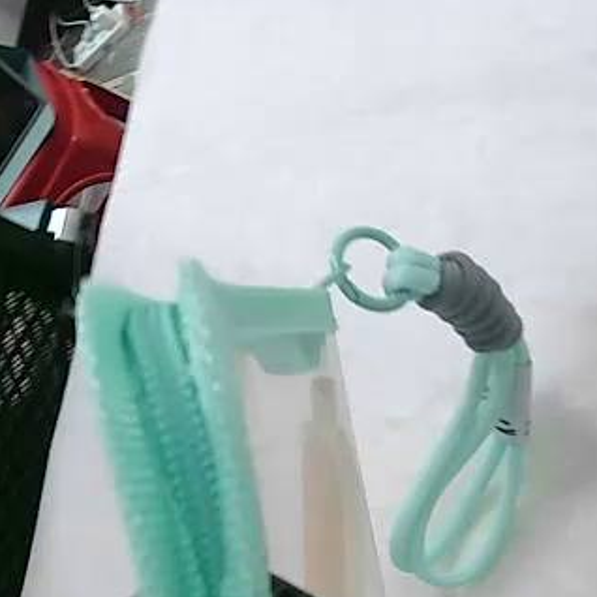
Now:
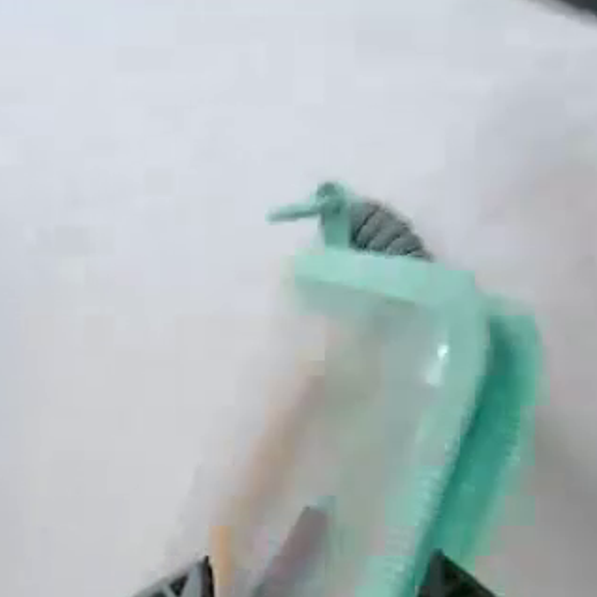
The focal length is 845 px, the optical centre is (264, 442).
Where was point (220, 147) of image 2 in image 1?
[388, 176]
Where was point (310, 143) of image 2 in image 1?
[477, 162]
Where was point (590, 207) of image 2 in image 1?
out of view
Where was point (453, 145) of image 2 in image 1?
out of view
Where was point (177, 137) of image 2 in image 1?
[346, 172]
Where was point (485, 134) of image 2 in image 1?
out of view
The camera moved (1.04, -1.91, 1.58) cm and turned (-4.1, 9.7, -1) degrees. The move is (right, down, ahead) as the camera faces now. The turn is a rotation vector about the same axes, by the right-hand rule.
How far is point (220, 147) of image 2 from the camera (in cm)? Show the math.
Match in image 1: (388, 176)
Lens distortion: small
Without the rotation = (388, 176) rotated by (4.1, -9.7, 1) degrees = (251, 112)
Disparity in y = 112 − 147 = -35 px
Pixels from centre = 112 − 442 = -330 px
Depth = (focal length × move down − pixels from centre × move ahead) / disparity = (845 × (-1.91) − (-330) × 1.58) / (-35) = (-1613.95 − (-521.4)) / (-35) = -1092.55 / (-35) = 31.2 cm
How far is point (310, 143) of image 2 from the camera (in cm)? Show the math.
Match in image 1: (477, 162)
Lens distortion: small
Without the rotation = (477, 162) rotated by (4.1, -9.7, 1) degrees = (339, 105)
Disparity in y = 105 − 143 = -38 px
Pixels from centre = 105 − 442 = -337 px
Depth = (focal length × move down − pixels from centre × move ahead) / disparity = (845 × (-1.91) − (-337) × 1.58) / (-38) = (-1613.95 − (-532.46)) / (-38) = -1081.49 / (-38) = 28.5 cm
